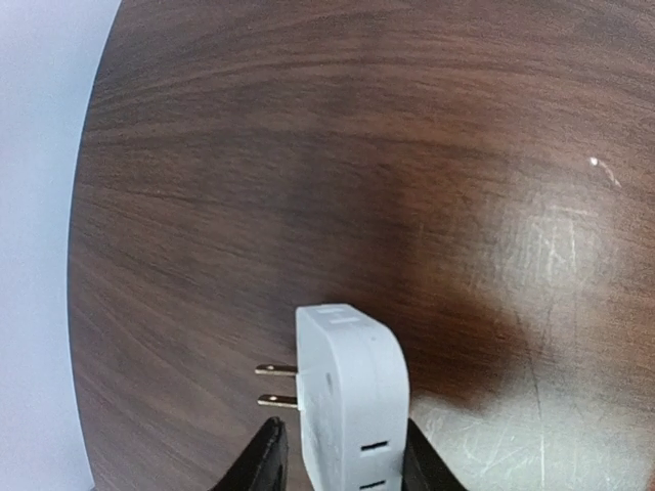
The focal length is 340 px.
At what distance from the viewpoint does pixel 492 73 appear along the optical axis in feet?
0.32

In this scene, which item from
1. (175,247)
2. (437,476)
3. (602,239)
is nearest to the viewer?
(437,476)

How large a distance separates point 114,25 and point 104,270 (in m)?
0.17

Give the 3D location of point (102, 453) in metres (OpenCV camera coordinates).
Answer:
(-0.189, 0.161, 0.203)

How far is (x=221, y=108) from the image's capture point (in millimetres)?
137

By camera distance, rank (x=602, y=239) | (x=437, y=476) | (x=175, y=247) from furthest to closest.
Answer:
1. (x=175, y=247)
2. (x=602, y=239)
3. (x=437, y=476)

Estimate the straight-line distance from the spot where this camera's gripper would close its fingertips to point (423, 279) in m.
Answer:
0.06

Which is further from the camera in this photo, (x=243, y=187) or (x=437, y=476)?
(x=243, y=187)

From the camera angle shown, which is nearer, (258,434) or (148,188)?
(258,434)

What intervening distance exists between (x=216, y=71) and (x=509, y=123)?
0.13 meters

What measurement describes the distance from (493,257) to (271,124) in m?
0.10

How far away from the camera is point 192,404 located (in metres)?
0.15

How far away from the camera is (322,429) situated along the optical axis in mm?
86

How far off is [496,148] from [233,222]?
10.3 centimetres

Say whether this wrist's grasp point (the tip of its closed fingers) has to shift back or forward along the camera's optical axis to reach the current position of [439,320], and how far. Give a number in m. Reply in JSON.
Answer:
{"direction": "forward", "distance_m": 0.018}

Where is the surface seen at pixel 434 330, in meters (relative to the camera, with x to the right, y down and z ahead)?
(0.033, 0.026, 0.112)

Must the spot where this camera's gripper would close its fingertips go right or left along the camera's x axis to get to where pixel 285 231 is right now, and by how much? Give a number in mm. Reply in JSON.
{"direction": "left", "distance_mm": 21}

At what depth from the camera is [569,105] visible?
90 mm

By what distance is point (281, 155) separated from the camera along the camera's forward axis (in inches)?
5.02

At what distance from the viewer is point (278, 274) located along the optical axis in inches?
5.15

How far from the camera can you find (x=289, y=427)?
0.14 meters

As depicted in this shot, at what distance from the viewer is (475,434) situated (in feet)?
0.35

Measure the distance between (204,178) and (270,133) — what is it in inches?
1.47

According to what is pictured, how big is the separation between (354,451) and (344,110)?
0.356ft

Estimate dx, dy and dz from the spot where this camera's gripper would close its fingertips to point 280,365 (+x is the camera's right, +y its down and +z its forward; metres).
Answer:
(-0.024, -0.008, 0.041)

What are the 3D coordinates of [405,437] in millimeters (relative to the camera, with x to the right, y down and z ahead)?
(16, 43, 73)

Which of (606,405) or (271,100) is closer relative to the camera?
(606,405)
